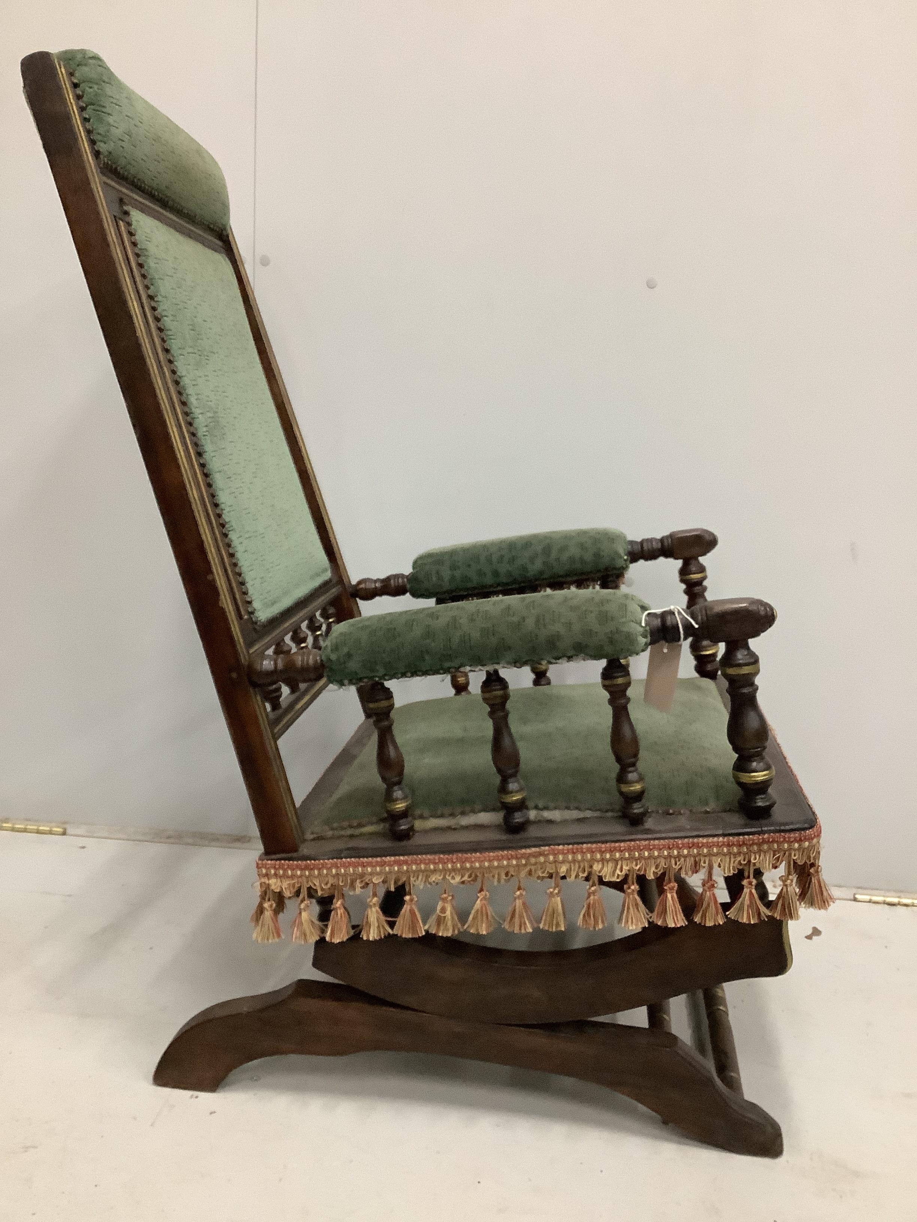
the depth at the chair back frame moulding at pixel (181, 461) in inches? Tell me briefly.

Somewhere near 40.0 inches.

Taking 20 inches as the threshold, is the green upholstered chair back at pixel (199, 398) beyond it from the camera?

yes

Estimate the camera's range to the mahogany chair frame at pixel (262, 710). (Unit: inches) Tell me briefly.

Estimated at 41.7 inches.

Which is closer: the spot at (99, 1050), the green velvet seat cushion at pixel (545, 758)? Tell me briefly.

The green velvet seat cushion at pixel (545, 758) is closest.

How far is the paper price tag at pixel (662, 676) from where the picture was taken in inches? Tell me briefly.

Approximately 38.1 inches.

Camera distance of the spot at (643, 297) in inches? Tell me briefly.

Estimated at 56.6 inches.

